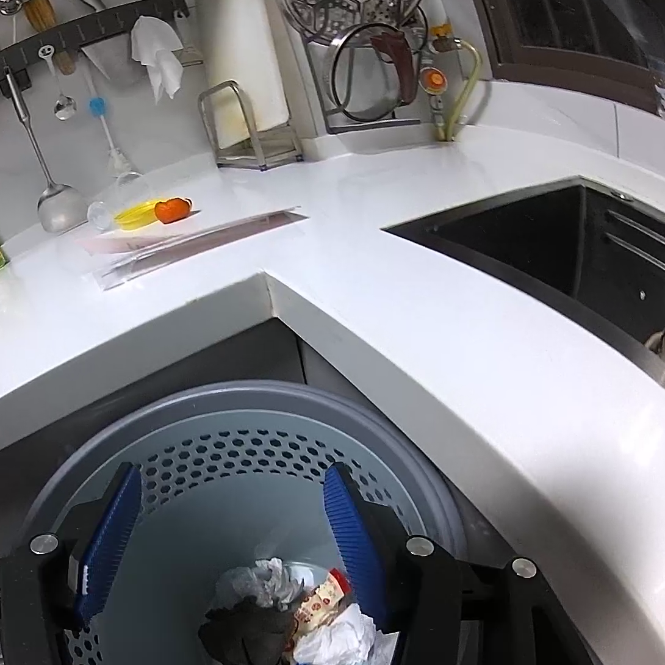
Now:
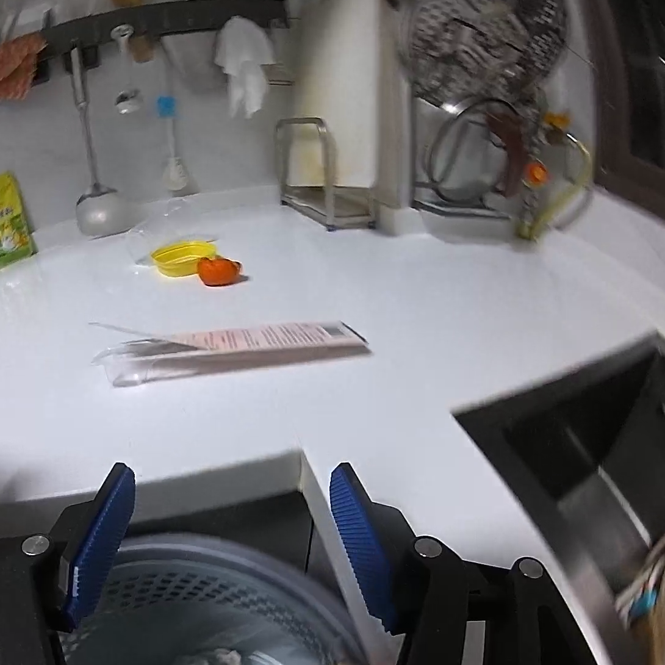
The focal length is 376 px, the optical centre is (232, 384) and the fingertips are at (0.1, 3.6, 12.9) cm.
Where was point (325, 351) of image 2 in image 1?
[271, 226]
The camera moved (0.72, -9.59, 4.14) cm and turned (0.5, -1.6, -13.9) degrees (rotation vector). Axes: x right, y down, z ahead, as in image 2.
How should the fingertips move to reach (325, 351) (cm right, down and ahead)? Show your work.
In image 1: (271, 226)
Lens distortion: too large to triangulate
Estimated depth ≈ 25.9 cm
Right of the camera ≈ 6.6 cm
Down from the camera ≈ -2.3 cm
Offset = (right, down, depth) - fingertips = (6.6, -2.3, 25.9) - (0.1, 3.6, 12.9) = (6.5, -5.9, 13.0) cm
If I closed now, would that point be between the fingertips? no
